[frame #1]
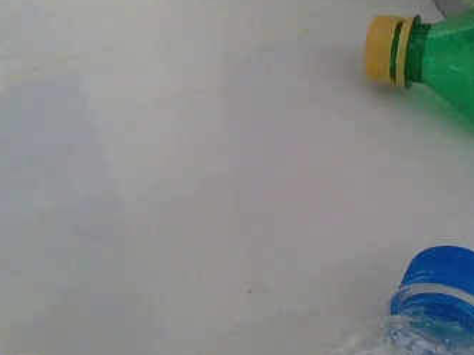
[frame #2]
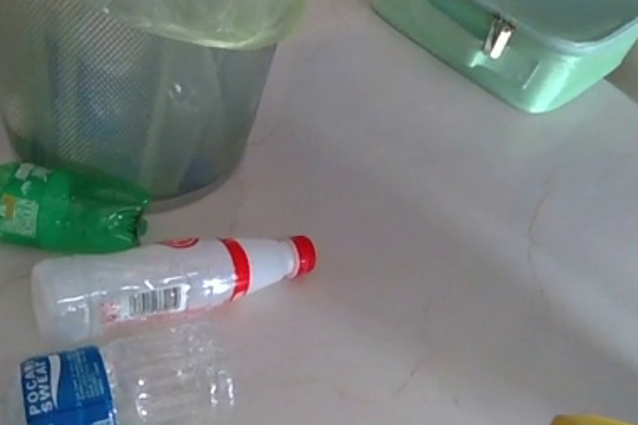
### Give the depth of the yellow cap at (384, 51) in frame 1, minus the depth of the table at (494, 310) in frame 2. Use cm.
-27.3 cm

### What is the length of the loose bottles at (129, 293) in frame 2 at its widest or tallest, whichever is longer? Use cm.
20.7 cm

